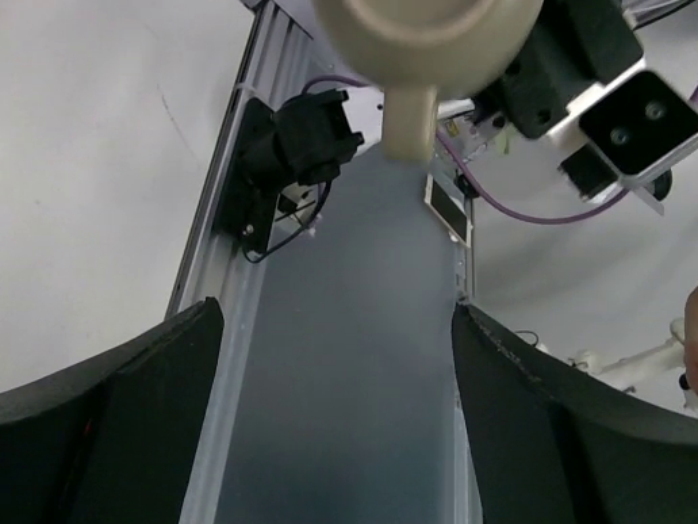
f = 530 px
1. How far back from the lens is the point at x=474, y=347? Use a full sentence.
In this image, the depth of the point at x=474, y=347 is roughly 4.9 inches.
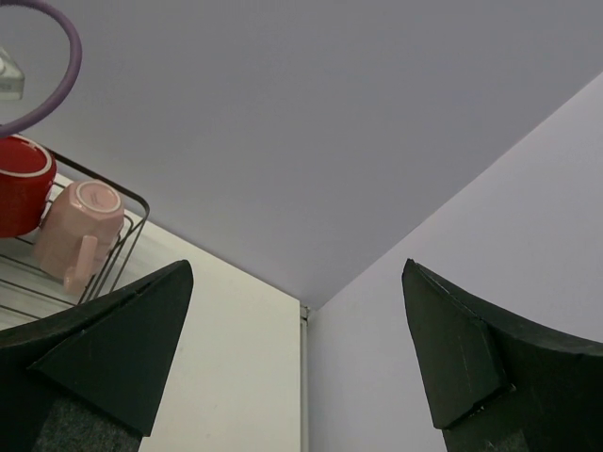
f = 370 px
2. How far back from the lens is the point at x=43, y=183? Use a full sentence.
In this image, the depth of the point at x=43, y=183 is roughly 15.0 inches.
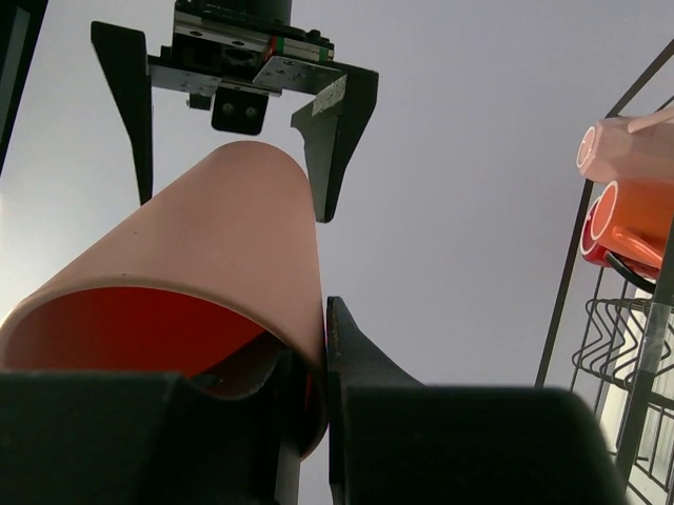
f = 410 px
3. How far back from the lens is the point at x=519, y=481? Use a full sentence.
In this image, the depth of the point at x=519, y=481 is roughly 1.1 inches.
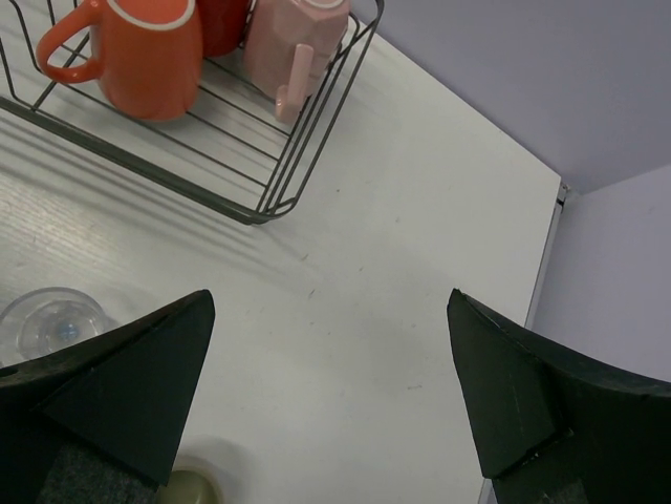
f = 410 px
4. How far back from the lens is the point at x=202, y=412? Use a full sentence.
In this image, the depth of the point at x=202, y=412 is roughly 13.8 inches.
